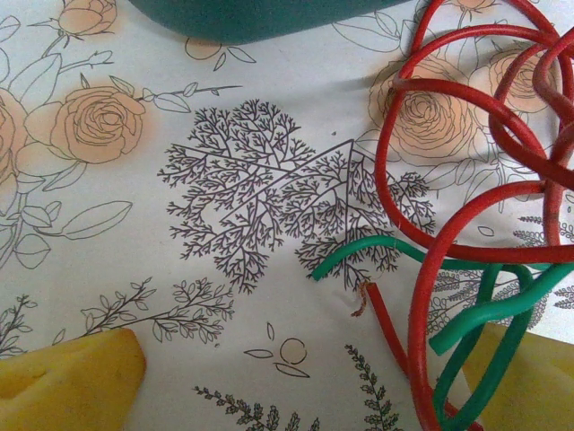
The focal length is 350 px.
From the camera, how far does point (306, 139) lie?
11.2 centimetres

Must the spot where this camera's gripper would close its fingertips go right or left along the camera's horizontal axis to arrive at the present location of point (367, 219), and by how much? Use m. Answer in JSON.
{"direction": "right", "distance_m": 0.022}

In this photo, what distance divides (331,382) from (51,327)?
78mm

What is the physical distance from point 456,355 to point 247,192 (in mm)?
71

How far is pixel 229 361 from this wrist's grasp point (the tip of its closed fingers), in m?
0.02

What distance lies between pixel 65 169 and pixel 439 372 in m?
0.12

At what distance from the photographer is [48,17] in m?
0.11

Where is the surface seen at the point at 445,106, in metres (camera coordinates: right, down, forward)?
(0.054, -0.038, 0.121)

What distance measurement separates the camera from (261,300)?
0.329 ft

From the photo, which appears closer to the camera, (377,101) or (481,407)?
(481,407)

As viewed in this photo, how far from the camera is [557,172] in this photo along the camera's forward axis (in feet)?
0.24

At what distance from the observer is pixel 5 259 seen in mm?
96

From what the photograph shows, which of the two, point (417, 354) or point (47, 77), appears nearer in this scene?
point (417, 354)

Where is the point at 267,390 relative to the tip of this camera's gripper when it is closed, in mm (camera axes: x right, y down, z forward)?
(-8, 13, 2)

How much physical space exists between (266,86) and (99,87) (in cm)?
5.3

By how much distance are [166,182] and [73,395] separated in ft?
0.19

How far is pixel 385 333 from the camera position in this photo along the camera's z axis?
4.00 inches

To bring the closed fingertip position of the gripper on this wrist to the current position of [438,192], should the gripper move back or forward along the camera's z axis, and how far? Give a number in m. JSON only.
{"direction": "forward", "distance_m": 0.019}

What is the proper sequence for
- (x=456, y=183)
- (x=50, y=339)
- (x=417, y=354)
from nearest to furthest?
(x=417, y=354), (x=50, y=339), (x=456, y=183)

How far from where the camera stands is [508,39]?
0.13m

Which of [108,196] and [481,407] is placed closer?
[481,407]

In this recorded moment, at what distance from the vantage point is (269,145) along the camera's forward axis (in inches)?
4.36

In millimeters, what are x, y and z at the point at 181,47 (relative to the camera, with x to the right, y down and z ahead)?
(-36, -56, 115)

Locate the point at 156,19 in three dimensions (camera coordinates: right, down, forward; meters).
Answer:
(-0.040, -0.059, 0.103)

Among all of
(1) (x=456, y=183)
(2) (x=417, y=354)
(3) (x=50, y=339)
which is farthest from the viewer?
(1) (x=456, y=183)

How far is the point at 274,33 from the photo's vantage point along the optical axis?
0.11 metres

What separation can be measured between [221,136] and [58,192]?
0.166 ft
